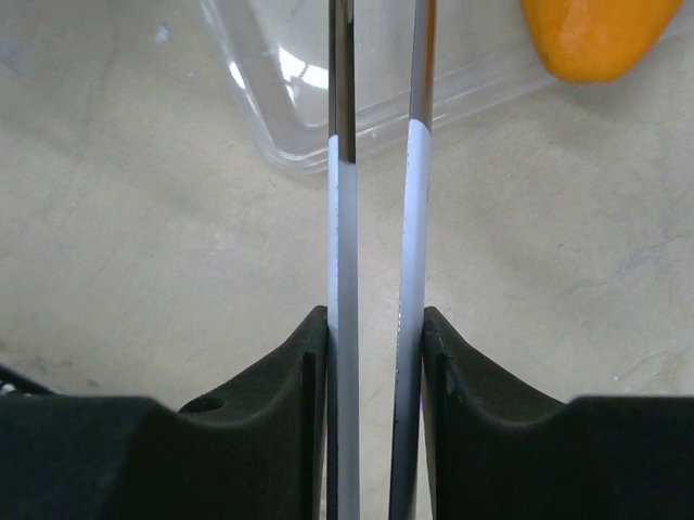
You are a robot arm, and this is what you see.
closer to camera (the spot at (606, 207) vs the spot at (392, 401))	the spot at (606, 207)
the spot at (640, 294) range from camera	226 mm
the spot at (472, 173) depth estimate	227 mm
the spot at (220, 24) observed depth	230 mm
the spot at (56, 369) distance from lens	301 mm
